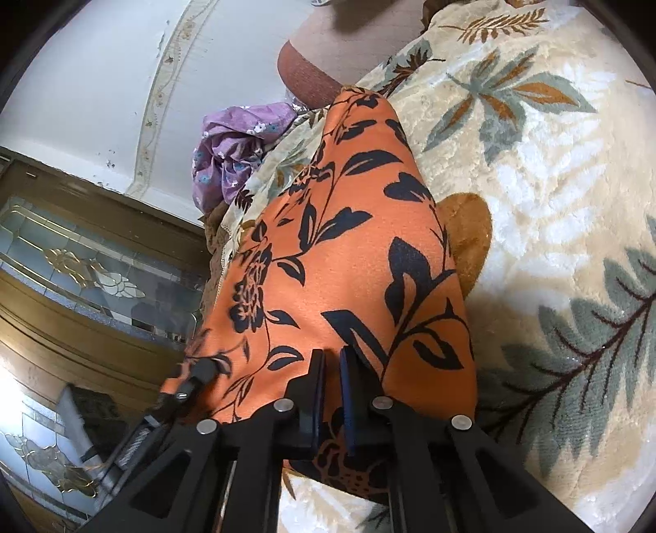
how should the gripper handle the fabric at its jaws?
Pinch a fold gently and lift slowly so it doesn't snag the bedding underneath.
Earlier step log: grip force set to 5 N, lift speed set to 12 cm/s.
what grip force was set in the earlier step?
The grip force was set to 5 N.
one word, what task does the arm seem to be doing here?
tidying
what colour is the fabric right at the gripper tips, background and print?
orange with black print
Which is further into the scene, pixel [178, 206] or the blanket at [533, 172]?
Pixel [178, 206]
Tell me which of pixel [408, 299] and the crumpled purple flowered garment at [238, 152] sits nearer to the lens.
Pixel [408, 299]
